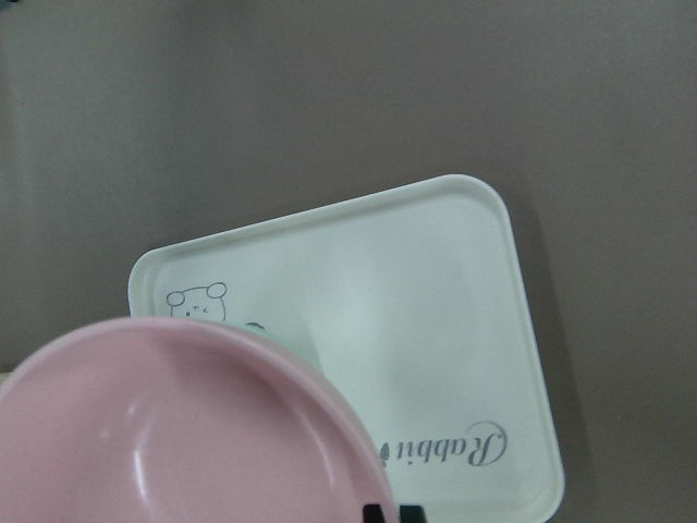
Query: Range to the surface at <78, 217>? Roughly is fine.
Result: 46 cm
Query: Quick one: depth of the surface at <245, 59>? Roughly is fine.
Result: 39 cm
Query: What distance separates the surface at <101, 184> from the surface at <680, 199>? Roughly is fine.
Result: 44 cm
